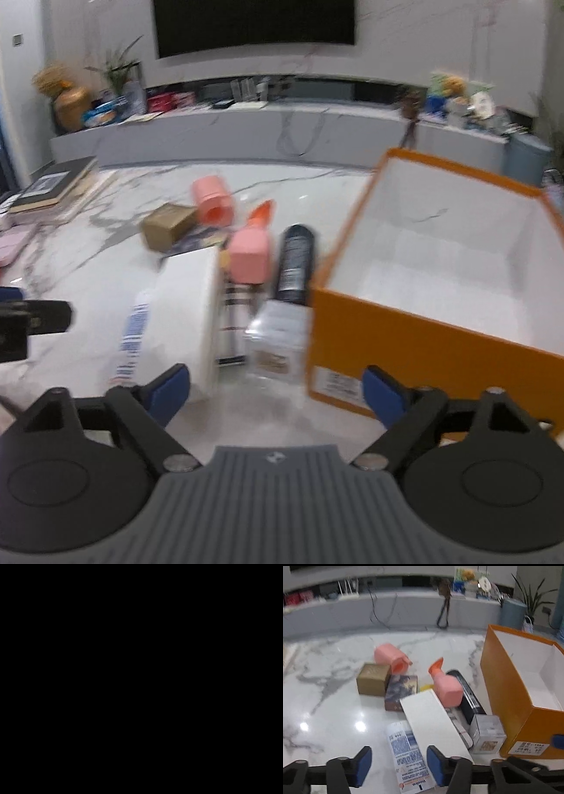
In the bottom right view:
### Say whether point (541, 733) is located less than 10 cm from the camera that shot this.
No.

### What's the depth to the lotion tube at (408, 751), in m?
The lotion tube at (408, 751) has a depth from the camera of 0.258 m.

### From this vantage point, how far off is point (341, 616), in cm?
Measured from the camera, point (341, 616) is 162.1 cm away.

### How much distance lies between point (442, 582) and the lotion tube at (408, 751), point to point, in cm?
A straight line from point (442, 582) to the lotion tube at (408, 751) would be 176.1 cm long.

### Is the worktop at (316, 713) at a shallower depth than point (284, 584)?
Yes.

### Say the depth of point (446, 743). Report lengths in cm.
Looking through the camera, point (446, 743) is about 24.5 cm away.

